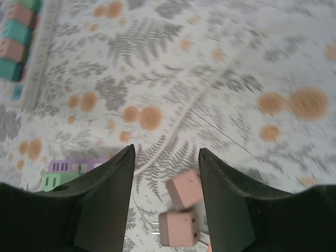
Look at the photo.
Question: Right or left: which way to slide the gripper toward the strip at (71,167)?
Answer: Left for the strip at (71,167).

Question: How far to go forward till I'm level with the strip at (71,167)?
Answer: That'd be 8.8 centimeters.

